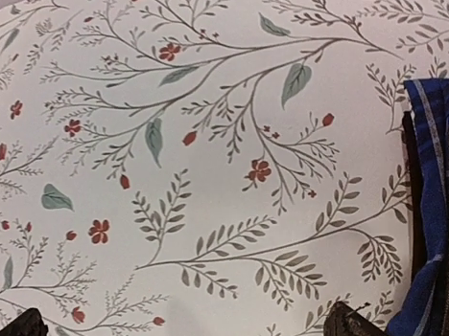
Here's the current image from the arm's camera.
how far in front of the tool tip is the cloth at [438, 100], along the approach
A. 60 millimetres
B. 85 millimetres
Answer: A
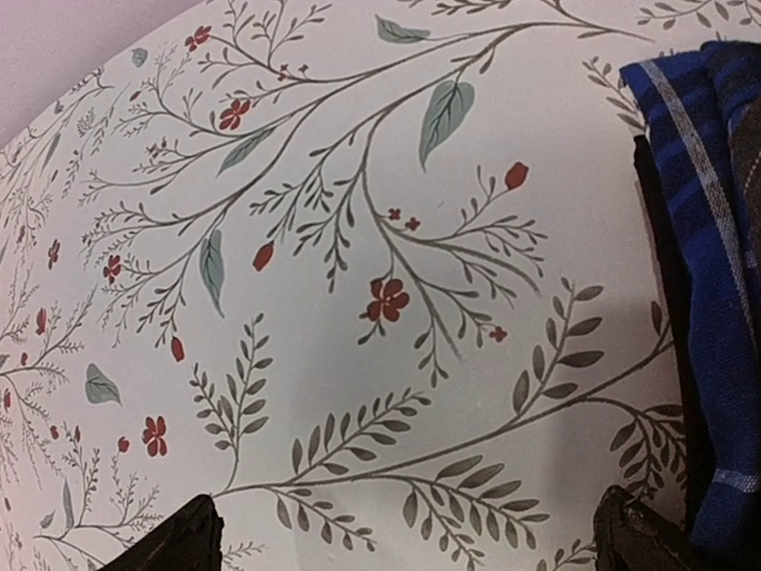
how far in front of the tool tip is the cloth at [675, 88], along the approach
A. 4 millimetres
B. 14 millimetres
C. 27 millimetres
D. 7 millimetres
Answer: C
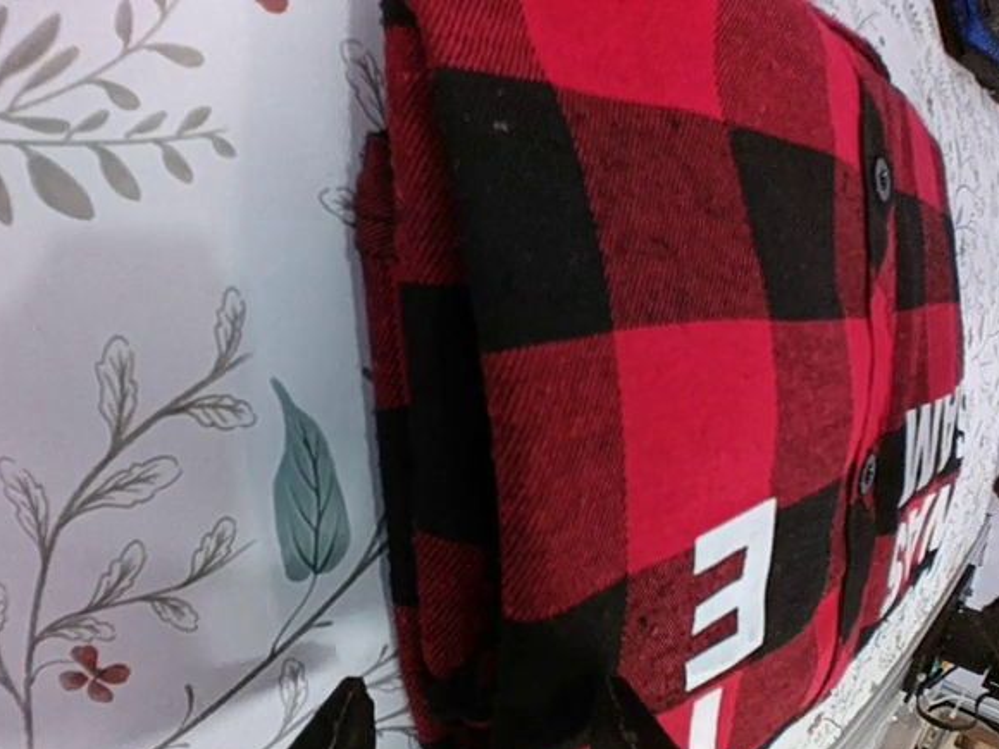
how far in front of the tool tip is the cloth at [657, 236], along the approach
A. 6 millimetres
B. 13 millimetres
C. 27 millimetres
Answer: C
